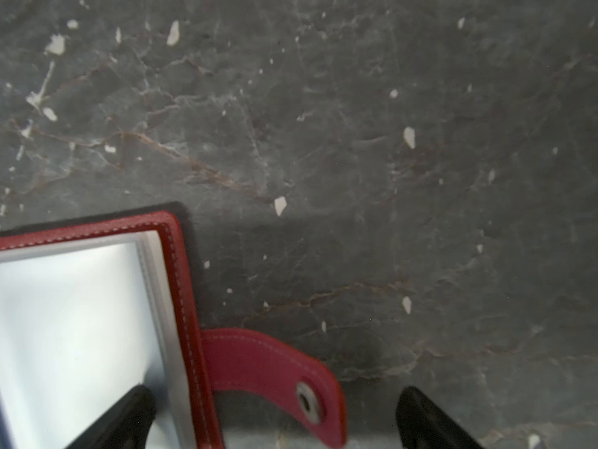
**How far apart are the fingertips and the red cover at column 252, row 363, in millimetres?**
The red cover at column 252, row 363 is 14 millimetres away.

